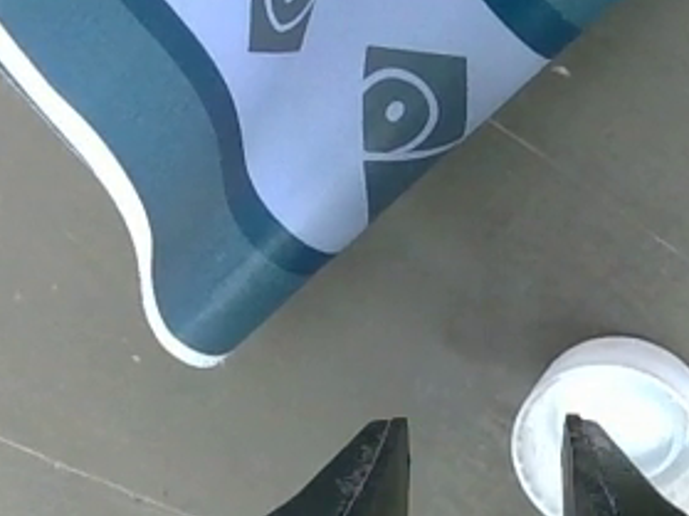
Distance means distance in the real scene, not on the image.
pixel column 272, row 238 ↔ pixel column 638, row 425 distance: 6.3 cm.
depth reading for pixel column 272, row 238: 14.9 cm.
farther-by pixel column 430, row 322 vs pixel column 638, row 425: 2.2 cm.
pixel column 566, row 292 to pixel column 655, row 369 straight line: 2.0 cm.
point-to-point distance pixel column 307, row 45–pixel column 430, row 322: 5.0 cm.
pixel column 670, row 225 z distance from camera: 14.3 cm.
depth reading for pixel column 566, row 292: 15.3 cm.
